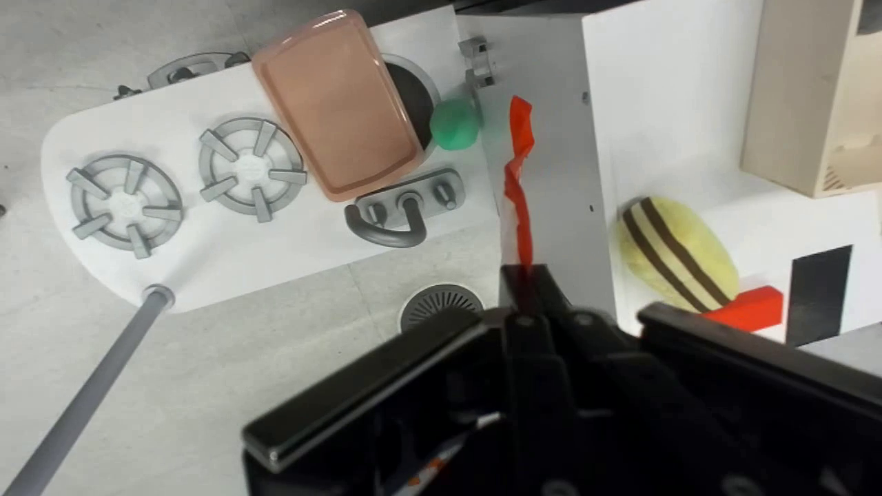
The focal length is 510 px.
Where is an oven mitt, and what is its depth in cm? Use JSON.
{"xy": [675, 255], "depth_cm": 30.5}
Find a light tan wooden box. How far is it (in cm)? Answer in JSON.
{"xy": [813, 136], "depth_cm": 28.3}
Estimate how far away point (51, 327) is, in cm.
122.8
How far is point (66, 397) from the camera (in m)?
1.316
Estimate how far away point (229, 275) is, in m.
0.738
